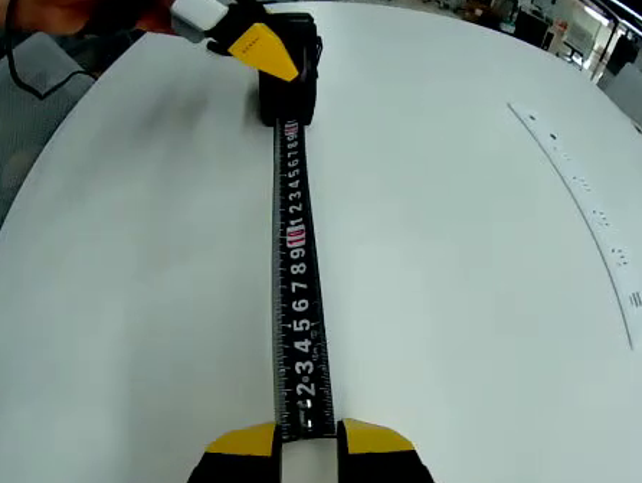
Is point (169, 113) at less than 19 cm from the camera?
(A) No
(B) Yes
A
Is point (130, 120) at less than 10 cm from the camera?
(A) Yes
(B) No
B
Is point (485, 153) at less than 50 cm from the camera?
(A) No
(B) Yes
B
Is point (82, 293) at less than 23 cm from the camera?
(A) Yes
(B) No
A
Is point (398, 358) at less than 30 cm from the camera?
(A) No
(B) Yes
B
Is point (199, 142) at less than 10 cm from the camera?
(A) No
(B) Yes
A
